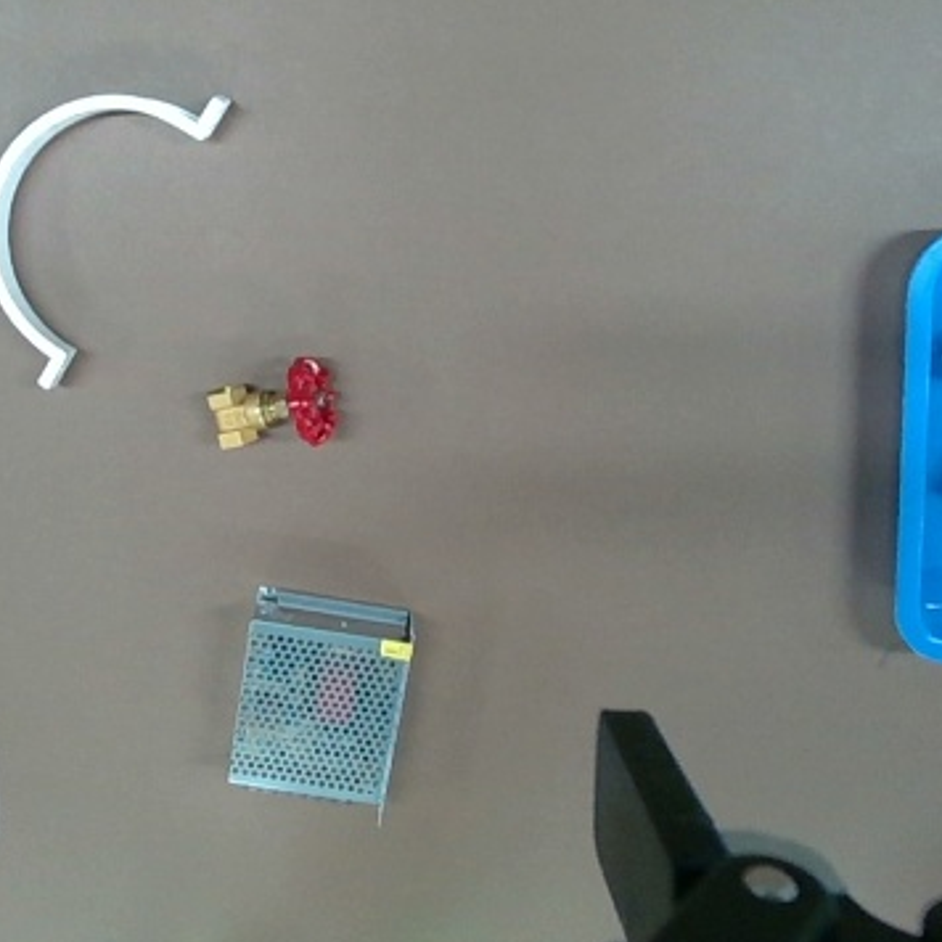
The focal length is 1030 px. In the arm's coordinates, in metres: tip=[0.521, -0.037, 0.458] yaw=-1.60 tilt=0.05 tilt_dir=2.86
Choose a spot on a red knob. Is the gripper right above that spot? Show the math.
Red knob: at (310, 395)
Where the gripper would land: (350, 379)
Gap right in the image: about -0.022 m
Gap up in the image: about -0.004 m
Image right, in the arm's axes = (cos(yaw), sin(yaw)) = (cos(-1.60), sin(-1.60)) = (-0.029, -1.000)
Image up, in the arm's axes = (-sin(yaw), cos(yaw)) = (1.000, -0.029)
Move = gap right * image right + gap up * image up = -0.022 * (-0.029, -1.000) + (-0.004) * (1.000, -0.029) = (-0.003, 0.022) m
Target = tip + move = (0.521, -0.037) + (-0.003, 0.022) = (0.518, -0.015) m
Distance to move = sqrt((-0.003)^2 + 0.022^2) = 0.022 m
Lined up (within 0.02 m)? 0.022 >= 0.02, so no
